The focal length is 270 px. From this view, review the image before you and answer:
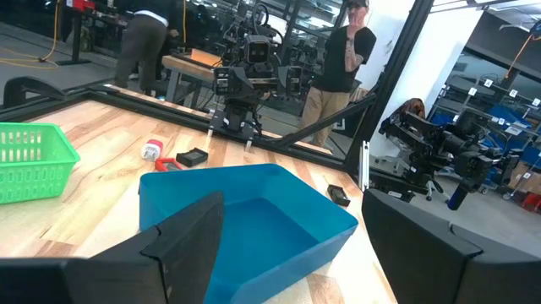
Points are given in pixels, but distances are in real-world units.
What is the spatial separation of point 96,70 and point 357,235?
16.059 ft

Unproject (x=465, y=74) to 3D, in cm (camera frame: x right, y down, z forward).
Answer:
(233.6, -96.8, 327.6)

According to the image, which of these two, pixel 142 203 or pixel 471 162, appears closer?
pixel 142 203

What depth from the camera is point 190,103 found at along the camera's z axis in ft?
10.381

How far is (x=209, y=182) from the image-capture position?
1.333 feet

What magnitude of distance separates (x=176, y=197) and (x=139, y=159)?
6.90 inches

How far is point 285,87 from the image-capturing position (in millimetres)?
565

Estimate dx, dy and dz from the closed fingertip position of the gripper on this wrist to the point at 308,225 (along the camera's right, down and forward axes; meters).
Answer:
(0.051, 0.098, 0.347)

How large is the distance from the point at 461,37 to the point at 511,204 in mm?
2601

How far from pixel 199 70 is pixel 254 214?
1.742 m

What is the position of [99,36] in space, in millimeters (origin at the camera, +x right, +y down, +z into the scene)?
(-2934, -2002, 4592)

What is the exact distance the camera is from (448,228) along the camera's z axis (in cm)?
7.1

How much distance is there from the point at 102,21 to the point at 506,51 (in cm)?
558.3

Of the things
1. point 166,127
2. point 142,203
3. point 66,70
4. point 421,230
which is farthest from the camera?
point 66,70

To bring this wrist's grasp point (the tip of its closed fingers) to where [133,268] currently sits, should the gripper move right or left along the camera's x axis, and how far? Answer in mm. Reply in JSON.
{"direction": "left", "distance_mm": 35}

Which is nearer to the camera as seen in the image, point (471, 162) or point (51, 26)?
point (471, 162)

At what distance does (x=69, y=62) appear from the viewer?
4.126 metres

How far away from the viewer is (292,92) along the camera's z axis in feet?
1.915

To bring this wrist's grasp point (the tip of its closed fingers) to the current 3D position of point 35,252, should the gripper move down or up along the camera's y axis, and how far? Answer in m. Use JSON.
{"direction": "down", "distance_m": 0.077}

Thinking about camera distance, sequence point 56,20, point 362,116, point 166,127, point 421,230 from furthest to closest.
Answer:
point 56,20, point 362,116, point 166,127, point 421,230

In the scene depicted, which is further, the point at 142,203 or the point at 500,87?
the point at 500,87

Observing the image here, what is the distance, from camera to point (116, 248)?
63mm

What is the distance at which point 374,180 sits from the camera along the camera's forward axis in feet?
2.786

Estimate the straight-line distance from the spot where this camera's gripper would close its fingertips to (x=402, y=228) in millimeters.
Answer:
41

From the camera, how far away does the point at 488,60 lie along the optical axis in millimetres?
3206

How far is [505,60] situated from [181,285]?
4320 millimetres

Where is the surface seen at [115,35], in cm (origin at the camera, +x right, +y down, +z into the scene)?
(-265.7, -202.7, 458.8)
